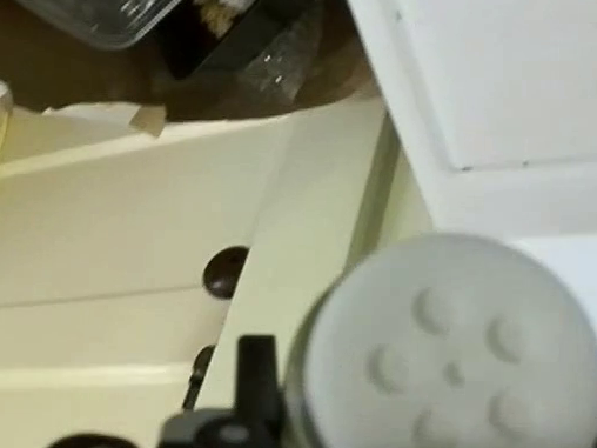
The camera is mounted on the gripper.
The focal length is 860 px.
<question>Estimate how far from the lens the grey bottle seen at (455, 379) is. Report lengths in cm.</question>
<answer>About 12.1 cm.</answer>
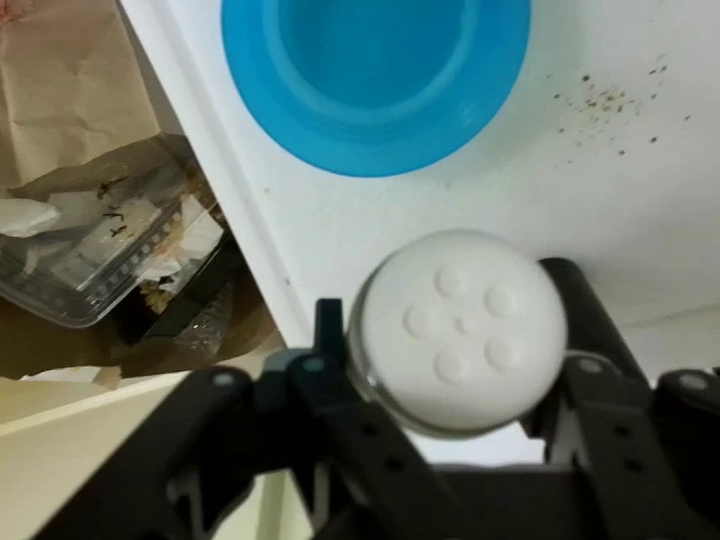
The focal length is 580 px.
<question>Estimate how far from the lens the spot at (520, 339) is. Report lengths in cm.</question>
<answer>About 11.3 cm.</answer>
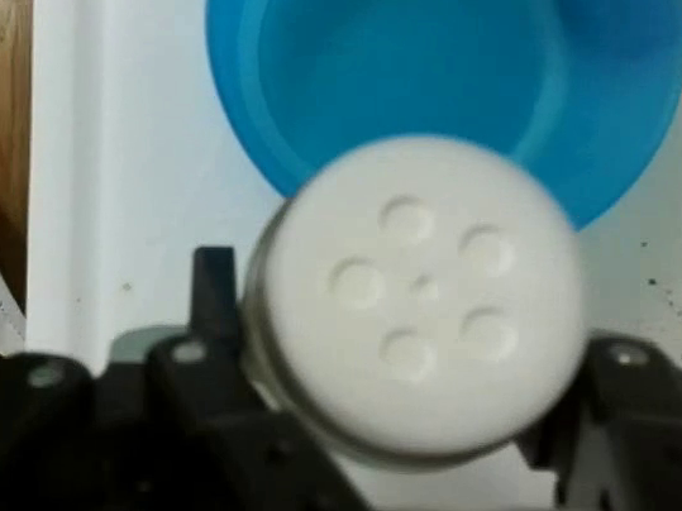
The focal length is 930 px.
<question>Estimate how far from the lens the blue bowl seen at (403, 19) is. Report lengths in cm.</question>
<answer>About 27.4 cm.</answer>
